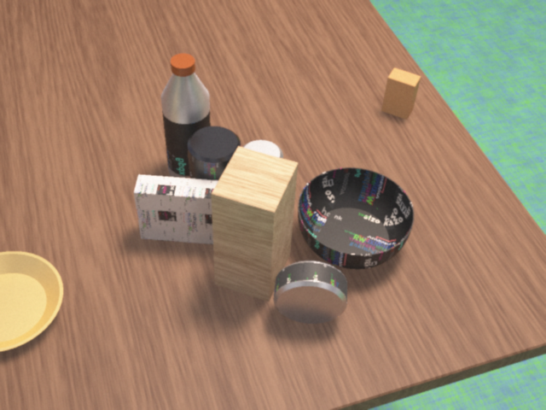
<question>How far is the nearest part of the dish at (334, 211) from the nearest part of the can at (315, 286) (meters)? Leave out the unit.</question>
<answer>0.033</answer>
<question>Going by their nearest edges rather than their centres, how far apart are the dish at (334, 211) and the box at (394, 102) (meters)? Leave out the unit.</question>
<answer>0.185</answer>
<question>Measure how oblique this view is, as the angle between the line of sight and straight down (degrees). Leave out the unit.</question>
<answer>42</answer>
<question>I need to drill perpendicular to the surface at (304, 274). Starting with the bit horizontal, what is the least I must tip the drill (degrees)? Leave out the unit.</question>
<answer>77</answer>
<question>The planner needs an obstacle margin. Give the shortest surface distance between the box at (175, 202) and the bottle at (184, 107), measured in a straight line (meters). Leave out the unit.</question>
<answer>0.074</answer>
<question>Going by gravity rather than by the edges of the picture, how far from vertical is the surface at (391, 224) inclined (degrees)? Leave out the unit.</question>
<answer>42</answer>
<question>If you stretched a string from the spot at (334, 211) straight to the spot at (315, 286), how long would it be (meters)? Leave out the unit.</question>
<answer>0.200</answer>
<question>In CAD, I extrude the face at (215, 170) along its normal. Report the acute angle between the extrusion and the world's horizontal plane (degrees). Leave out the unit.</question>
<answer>0</answer>
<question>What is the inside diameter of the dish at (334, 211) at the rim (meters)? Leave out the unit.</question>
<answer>0.145</answer>
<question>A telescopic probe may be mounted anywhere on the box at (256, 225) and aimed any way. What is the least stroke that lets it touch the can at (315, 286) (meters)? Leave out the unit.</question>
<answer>0.005</answer>
